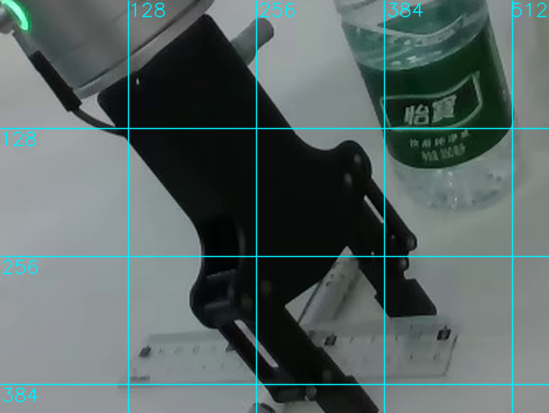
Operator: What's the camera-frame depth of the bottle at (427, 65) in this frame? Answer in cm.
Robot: 39.9 centimetres.
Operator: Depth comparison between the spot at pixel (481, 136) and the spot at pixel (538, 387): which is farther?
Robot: The spot at pixel (481, 136).
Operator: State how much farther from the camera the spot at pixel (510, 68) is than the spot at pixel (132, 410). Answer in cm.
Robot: 9.1 centimetres.
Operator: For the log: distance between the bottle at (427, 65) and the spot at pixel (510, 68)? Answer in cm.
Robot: 13.8 centimetres.
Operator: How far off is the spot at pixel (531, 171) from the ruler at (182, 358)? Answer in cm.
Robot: 17.9 centimetres.
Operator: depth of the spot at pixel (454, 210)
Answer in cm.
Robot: 44.9 centimetres.
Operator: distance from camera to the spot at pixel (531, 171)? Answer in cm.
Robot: 45.4 centimetres.
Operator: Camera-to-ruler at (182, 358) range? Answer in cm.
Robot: 44.3 centimetres.
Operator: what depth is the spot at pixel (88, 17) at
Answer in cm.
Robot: 29.7 centimetres.
